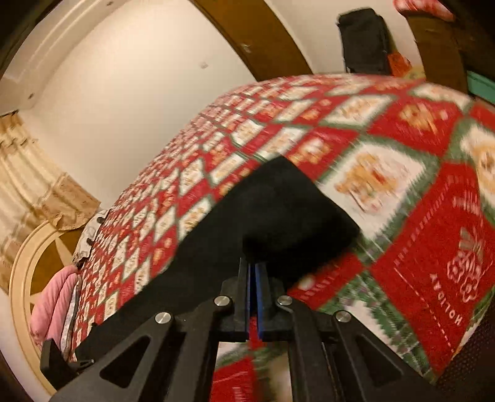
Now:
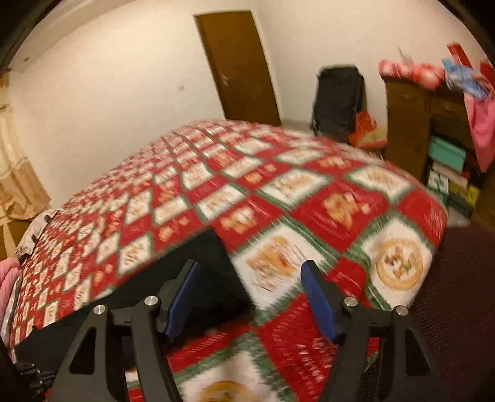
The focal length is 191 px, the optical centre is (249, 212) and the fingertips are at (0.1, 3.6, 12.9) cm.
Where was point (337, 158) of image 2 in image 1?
[391, 82]
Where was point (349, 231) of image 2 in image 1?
[437, 136]
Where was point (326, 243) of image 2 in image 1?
[420, 150]
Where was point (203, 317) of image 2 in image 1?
[291, 265]
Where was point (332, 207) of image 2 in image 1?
[410, 118]
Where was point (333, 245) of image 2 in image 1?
[429, 150]
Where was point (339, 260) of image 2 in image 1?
[441, 164]
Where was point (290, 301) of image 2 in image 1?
[403, 220]
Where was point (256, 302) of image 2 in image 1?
[362, 230]
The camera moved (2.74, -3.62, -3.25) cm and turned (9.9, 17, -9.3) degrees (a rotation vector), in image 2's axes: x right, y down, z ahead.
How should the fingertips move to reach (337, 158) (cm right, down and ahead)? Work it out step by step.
Match in image 1: (391, 82)
Lens distortion: too large to triangulate
Depth by eye ~ 30.4 cm
Right of the camera ~ 15.7 cm
Down from the camera ~ -9.7 cm
From the fingertips = (right, down, depth) - fingertips = (15.7, -9.7, 30.4) - (0.1, 3.6, 12.9) = (15.6, -13.3, 17.5) cm
Would closing now pinch that exact spot? no
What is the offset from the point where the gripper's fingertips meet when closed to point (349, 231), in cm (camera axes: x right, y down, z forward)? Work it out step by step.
Match in image 1: (437, 136)
Lens distortion: too large to triangulate
Depth by eye ~ 15.9 cm
Right of the camera ~ 9.2 cm
Down from the camera ~ 1.7 cm
From the fingertips = (right, down, depth) - fingertips = (9.2, 1.7, 15.9) - (0.1, 3.6, 12.9) = (9.1, -1.9, 3.0) cm
Would closing now pinch that exact spot? no
